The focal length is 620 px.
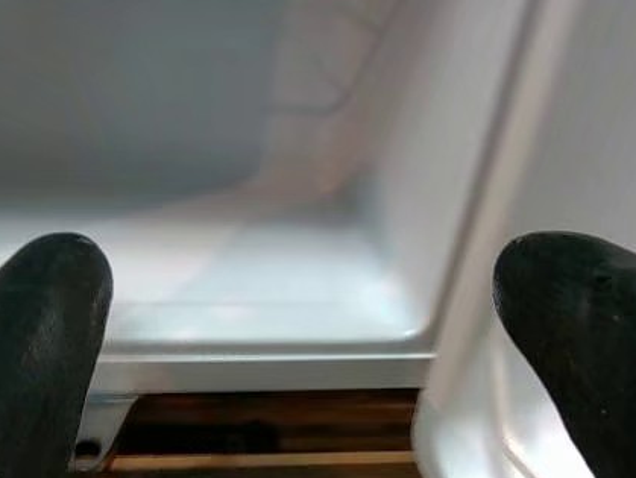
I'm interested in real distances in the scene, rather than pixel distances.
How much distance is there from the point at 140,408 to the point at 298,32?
0.850ft

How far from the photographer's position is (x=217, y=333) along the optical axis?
0.982 feet

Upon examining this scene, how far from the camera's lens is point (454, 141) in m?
0.282

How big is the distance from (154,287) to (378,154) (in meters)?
0.151

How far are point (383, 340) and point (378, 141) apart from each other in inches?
4.99

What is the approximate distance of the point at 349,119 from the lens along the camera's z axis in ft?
1.371

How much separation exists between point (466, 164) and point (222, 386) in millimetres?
146

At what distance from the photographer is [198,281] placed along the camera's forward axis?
335mm

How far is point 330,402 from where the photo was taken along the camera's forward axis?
299 mm

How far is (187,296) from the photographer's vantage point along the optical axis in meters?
0.321

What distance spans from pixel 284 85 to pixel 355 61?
5.4 cm

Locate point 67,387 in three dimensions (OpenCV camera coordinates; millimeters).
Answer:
(-32, 19, 76)

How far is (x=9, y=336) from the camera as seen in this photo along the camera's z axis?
0.211ft

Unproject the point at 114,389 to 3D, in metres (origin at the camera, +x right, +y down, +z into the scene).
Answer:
(-0.091, 0.067, 0.271)

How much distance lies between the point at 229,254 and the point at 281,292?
0.047 metres

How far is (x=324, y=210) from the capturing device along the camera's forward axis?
424 millimetres

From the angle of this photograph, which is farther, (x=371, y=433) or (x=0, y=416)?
(x=371, y=433)

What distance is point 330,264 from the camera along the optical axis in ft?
1.194

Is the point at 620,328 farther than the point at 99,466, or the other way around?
the point at 99,466

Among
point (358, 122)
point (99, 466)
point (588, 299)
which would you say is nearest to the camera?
point (588, 299)

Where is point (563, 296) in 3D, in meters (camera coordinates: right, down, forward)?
(0.033, 0.008, 0.086)

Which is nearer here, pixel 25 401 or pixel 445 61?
pixel 25 401

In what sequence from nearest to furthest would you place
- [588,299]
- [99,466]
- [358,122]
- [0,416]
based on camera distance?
[0,416]
[588,299]
[99,466]
[358,122]
